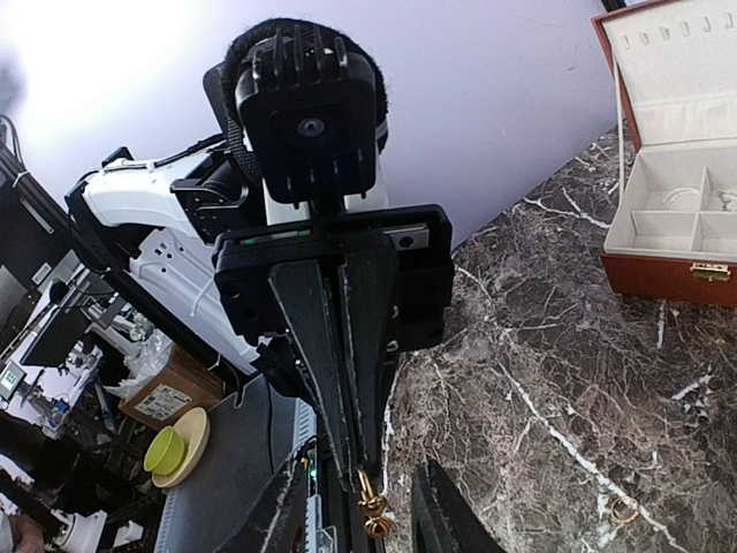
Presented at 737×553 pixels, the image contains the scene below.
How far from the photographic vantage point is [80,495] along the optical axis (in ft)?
5.91

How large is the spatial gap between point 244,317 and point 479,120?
560 mm

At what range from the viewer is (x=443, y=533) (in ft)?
0.20

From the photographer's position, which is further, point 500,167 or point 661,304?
point 500,167

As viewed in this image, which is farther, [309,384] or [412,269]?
[412,269]

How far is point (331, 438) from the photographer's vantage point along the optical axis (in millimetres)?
115

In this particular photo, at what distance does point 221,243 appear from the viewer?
0.16 m

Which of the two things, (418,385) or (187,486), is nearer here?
(418,385)

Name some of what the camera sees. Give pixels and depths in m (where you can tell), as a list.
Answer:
- ring [622, 509]
- open box [662, 277]: 0.290 m

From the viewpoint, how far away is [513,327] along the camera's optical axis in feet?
1.42

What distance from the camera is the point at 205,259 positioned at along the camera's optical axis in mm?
448

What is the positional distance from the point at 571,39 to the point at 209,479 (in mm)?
993

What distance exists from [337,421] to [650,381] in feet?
1.00

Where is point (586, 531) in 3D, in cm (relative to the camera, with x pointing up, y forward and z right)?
(-19.3, 22.2, 17.4)

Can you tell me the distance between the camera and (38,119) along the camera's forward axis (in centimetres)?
50.0

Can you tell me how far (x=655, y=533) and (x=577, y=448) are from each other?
0.348ft

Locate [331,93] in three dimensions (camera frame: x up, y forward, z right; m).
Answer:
(0.045, 0.090, -0.007)

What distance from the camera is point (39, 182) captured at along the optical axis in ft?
1.82
